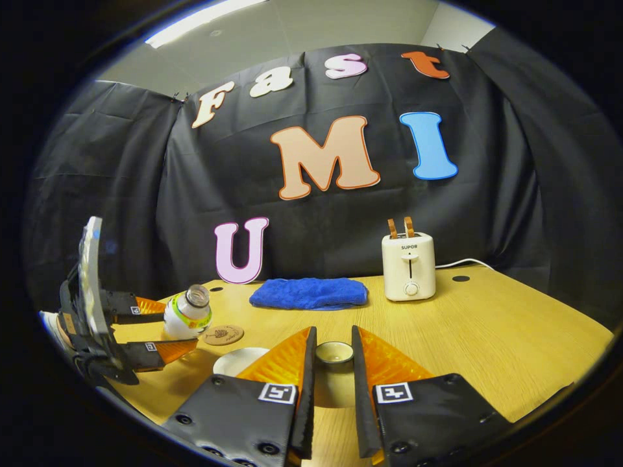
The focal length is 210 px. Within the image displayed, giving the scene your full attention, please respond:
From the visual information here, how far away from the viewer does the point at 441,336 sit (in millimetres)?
254

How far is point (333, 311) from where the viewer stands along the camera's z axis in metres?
0.471

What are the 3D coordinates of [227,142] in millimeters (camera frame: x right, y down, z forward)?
(-442, -524, 900)

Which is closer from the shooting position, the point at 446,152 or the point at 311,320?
the point at 311,320

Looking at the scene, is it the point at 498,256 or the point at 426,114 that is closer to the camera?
the point at 498,256

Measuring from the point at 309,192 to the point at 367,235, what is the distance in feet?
0.940

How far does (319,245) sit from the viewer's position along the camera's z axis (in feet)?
2.669

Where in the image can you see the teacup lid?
[335,353]

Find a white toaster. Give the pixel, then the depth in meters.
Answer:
(409, 266), 0.426 meters

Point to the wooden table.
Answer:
[503,336]

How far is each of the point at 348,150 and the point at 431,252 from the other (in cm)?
52.1

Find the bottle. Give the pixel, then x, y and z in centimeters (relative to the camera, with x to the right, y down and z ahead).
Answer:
[187, 316], at (-14.7, 10.5, 18.9)

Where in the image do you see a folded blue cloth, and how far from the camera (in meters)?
(309,293), 0.558 meters

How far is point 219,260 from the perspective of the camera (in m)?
0.926

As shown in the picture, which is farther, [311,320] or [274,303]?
[274,303]

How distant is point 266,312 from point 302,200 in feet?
1.606

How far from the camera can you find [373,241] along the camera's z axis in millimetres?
737

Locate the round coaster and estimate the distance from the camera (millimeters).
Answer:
(224, 335), 365 millimeters

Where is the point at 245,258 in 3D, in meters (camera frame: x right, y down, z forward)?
(-0.305, 0.127, 0.913)

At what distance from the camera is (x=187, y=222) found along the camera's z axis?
97.0 cm

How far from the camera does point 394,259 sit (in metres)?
0.449

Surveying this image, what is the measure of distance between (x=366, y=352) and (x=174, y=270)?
4.037ft

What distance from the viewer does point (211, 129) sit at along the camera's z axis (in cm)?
94.7
